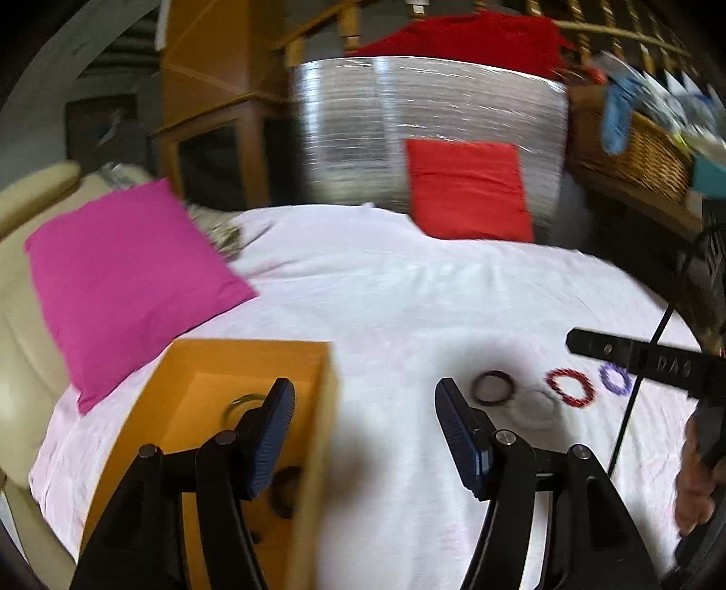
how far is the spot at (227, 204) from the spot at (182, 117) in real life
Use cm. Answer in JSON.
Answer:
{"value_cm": 38.0}
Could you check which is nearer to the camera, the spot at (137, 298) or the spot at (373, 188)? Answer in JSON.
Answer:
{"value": "spot at (137, 298)"}
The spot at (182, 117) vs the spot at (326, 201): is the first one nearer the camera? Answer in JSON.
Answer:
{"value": true}
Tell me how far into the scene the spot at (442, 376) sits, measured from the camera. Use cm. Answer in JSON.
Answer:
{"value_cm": 29.8}
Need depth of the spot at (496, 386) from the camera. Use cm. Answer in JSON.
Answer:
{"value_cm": 27.5}
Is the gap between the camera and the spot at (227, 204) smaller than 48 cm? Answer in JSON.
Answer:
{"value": false}
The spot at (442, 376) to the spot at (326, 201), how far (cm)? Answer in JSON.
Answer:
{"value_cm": 89.6}
